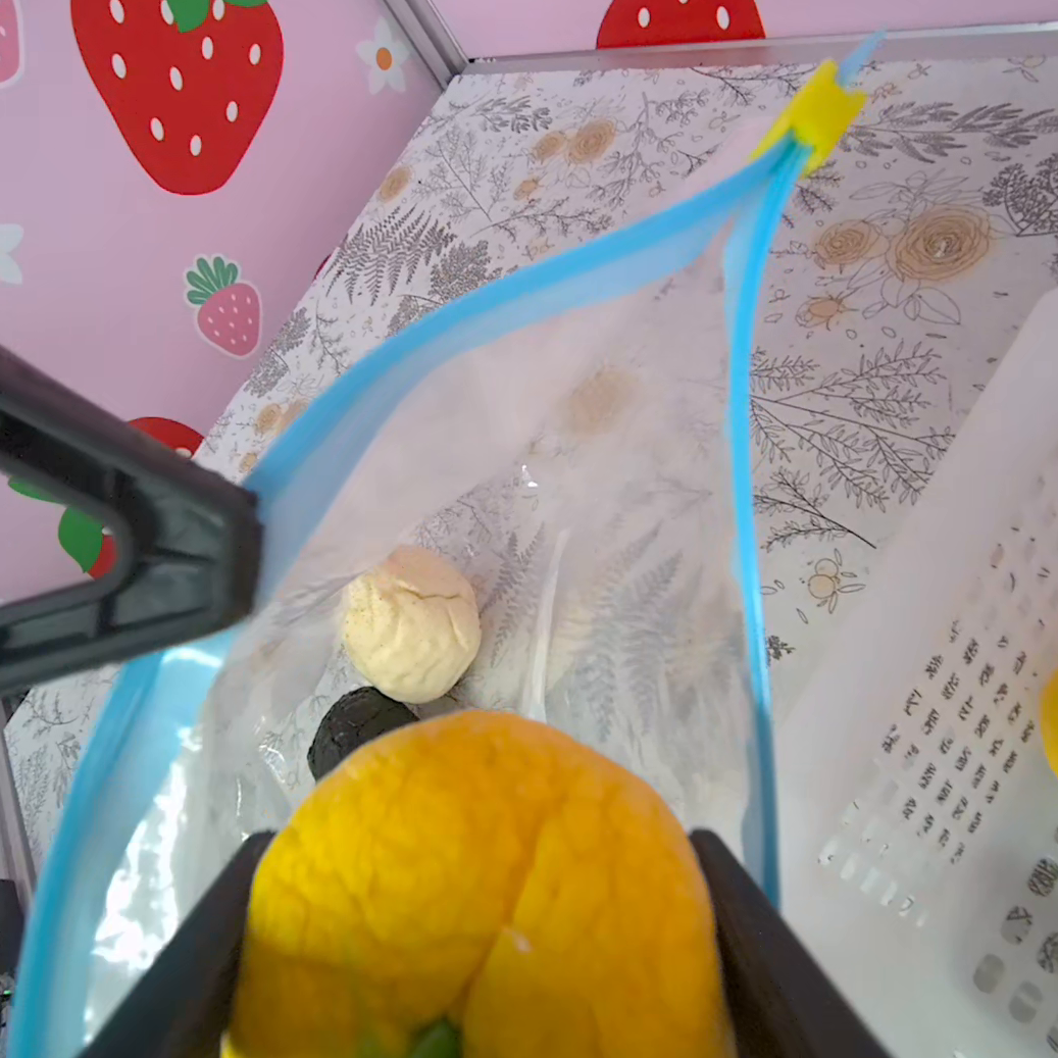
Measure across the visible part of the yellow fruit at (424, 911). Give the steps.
Real size ≈ 4.9 cm
Edges: (249, 911), (711, 911)
Size in the image = 711 - 249 = 462 px
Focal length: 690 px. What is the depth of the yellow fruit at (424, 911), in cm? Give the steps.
Depth = focal length * real size / size in the image = 690 * 4.9 / 462 = 7.3 cm
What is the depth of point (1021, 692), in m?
0.20
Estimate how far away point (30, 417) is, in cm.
7.9
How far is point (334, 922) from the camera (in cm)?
6.9
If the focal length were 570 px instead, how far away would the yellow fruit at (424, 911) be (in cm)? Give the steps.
Depth = focal length * real size / size in the image = 570 * 4.9 / 462 = 6.0 cm
